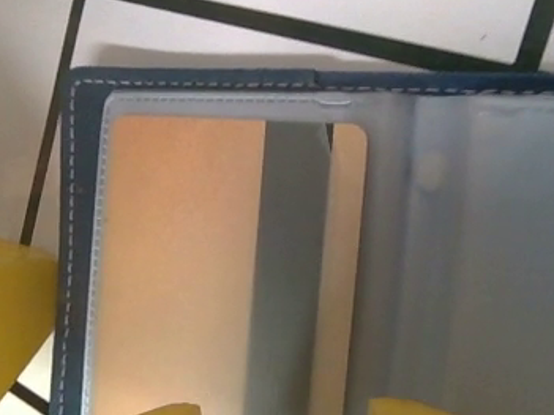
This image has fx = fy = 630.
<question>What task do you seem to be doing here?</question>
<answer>You seem to be reaching toward an open wallet, perhaps to handle it or the card inside.</answer>
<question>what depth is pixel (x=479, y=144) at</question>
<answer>The depth of pixel (x=479, y=144) is 4.1 inches.</answer>
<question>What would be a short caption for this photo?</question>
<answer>Open wallet on tiled surface</answer>
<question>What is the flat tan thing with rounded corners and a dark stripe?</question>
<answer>It looks like a card with a dark stripe, held in a clear sleeve.</answer>
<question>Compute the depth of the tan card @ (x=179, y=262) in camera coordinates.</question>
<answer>The tan card @ (x=179, y=262) has a depth from the camera of 4.8 inches.</answer>
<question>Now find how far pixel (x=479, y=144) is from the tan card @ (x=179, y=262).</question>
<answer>The distance separating the tan card @ (x=179, y=262) and pixel (x=479, y=144) is roughly 2.4 inches.</answer>
